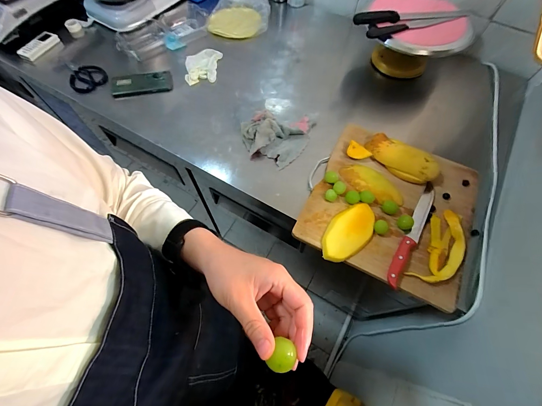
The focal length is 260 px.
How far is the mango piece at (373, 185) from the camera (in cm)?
58.9
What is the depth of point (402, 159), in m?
0.583
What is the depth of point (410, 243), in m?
0.536
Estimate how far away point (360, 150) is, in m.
0.614
